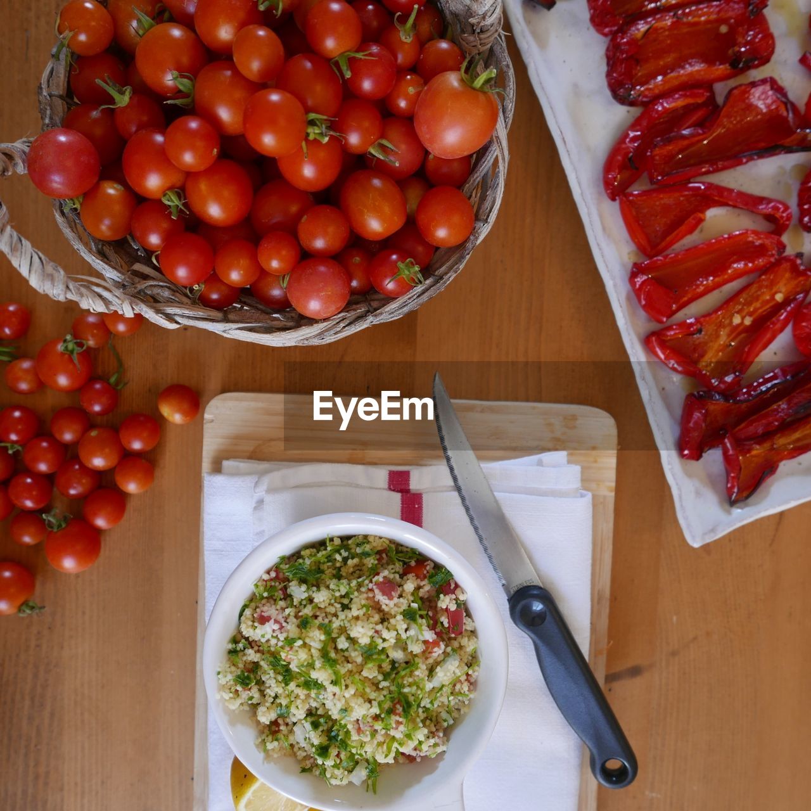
In the depth comparison of the black knife handle at x=574, y=686 and the red cherry tomato at x=63, y=163, the closer one is the red cherry tomato.
In the real scene, the tabbouleh salad at x=352, y=657 and the surface at x=464, y=678 are separated by six centimetres, point to point.
The black knife handle at x=574, y=686 lies at a distance from the cherry tomato at x=455, y=116 of about twenty-nine centimetres.
